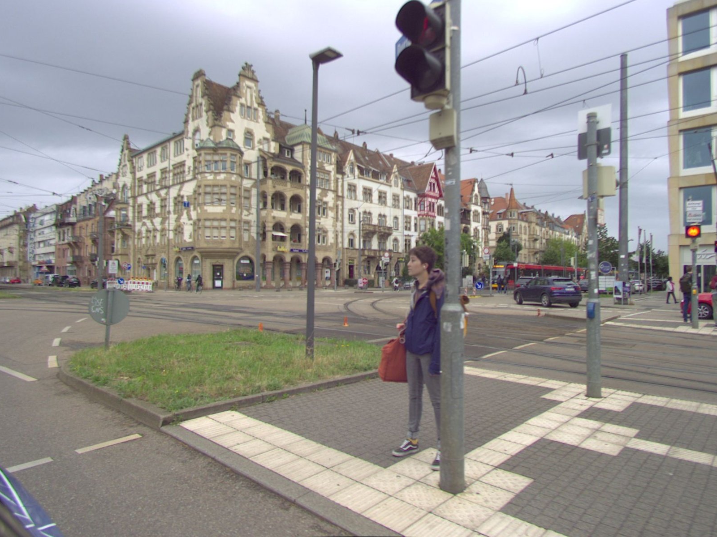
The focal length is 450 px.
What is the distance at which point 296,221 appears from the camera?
178 feet

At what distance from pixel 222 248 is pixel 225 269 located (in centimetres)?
249

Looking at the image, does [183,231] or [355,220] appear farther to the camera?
[355,220]

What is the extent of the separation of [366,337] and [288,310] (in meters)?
10.1

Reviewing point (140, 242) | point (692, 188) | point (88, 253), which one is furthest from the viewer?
point (88, 253)

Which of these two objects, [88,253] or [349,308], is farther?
[88,253]

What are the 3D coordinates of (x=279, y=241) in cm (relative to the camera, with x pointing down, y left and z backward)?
(-317, 962, -5491)

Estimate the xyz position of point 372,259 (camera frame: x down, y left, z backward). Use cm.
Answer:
(-139, -203, -6747)

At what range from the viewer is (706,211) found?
13.0 metres

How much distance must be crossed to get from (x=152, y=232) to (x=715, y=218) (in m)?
60.2

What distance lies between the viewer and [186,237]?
53.1 m

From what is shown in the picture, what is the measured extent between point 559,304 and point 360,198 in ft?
151

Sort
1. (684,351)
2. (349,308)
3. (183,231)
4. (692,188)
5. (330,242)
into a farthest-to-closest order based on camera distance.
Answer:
1. (330,242)
2. (183,231)
3. (692,188)
4. (349,308)
5. (684,351)

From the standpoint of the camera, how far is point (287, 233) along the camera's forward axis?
175ft

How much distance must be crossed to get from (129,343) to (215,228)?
40521 millimetres

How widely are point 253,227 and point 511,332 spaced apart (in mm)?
43325

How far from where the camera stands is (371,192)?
222 ft

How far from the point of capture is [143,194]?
6185 centimetres

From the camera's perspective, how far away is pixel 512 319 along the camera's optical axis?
55.4 feet

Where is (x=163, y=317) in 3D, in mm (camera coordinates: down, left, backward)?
(1840, 7480, -17224)

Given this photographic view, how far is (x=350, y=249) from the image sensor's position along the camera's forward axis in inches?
2532

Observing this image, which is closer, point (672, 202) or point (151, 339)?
point (151, 339)

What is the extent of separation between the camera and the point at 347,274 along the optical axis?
63406 millimetres
